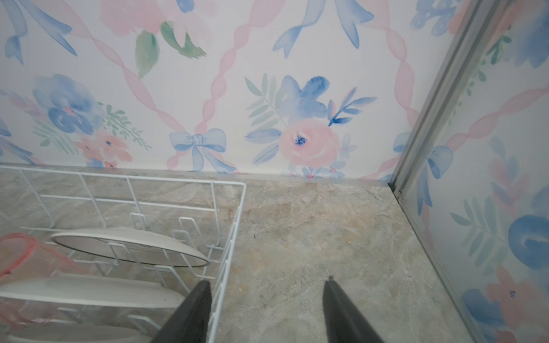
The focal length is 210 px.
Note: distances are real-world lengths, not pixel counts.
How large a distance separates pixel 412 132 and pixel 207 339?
535 mm

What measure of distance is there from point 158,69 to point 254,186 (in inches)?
12.12

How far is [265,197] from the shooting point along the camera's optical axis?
466 mm

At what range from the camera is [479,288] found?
0.33 m

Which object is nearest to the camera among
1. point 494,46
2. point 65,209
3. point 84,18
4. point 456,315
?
point 456,315

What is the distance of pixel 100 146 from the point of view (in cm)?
52.3

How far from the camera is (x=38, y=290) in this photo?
0.16 metres

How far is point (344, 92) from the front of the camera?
43.1 centimetres

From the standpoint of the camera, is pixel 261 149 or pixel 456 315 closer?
pixel 456 315

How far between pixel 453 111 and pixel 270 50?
36.1 cm

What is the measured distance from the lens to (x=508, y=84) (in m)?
0.31

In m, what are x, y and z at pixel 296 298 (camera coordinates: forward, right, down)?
(0.305, 0.032, 0.178)

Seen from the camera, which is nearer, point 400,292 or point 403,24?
point 400,292

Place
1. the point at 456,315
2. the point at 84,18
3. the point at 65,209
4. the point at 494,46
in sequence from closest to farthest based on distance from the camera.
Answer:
the point at 456,315, the point at 494,46, the point at 84,18, the point at 65,209

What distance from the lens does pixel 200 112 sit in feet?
1.53

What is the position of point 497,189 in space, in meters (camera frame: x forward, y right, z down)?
(0.317, 0.329, 0.025)

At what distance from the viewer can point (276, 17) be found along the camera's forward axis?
36.5 centimetres

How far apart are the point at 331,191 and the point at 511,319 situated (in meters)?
0.31

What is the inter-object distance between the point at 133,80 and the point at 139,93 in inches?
1.05

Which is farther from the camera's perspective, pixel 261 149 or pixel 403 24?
pixel 261 149

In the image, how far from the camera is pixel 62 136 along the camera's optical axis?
0.51 meters

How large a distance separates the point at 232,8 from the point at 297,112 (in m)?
0.21

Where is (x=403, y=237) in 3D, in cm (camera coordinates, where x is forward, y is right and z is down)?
(39.7, 24.3, 11.7)
